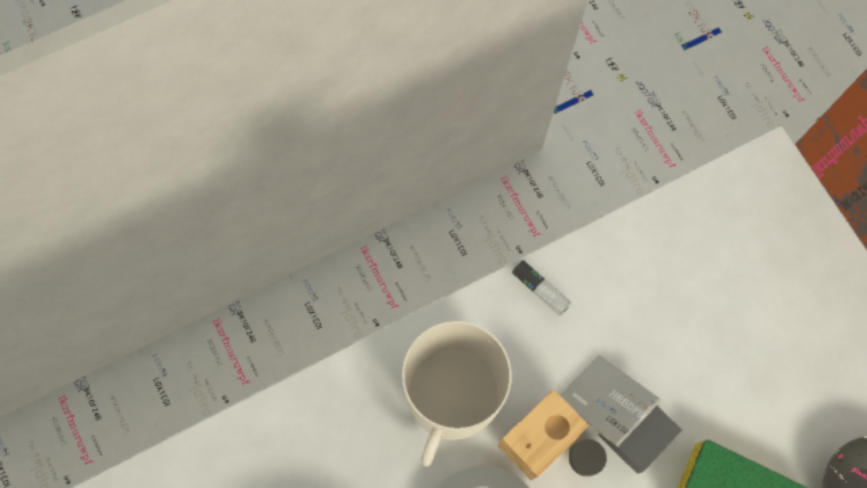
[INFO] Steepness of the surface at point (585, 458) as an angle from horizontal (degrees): 0°
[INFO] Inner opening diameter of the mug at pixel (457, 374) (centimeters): 9 centimetres
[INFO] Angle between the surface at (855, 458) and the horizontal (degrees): 38°
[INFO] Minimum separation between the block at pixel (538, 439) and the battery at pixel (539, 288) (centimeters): 8 centimetres
